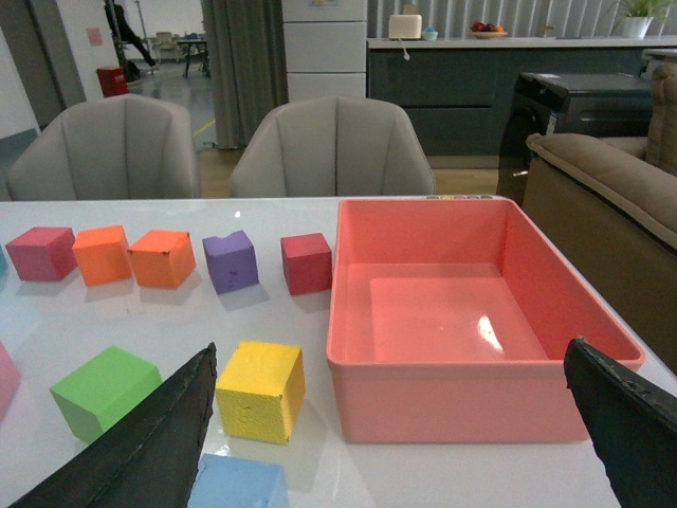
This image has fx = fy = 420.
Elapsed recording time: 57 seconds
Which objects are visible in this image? Visible objects include coloured blocks, a pink bin, a white table, grey chairs, a brown sofa, dark cabinets, a curtain and a potted plant.
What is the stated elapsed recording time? 57 seconds
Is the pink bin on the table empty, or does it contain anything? The pink bin is empty.
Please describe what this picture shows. The picture shows a white table bearing several colourful blocks and a pink plastic bin, viewed between two dark gripper fingers, with grey chairs and a kitchen-like area behind it.
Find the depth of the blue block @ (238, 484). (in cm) 28.0 centimeters.
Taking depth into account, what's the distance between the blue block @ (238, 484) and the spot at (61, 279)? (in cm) 49.8 centimeters.
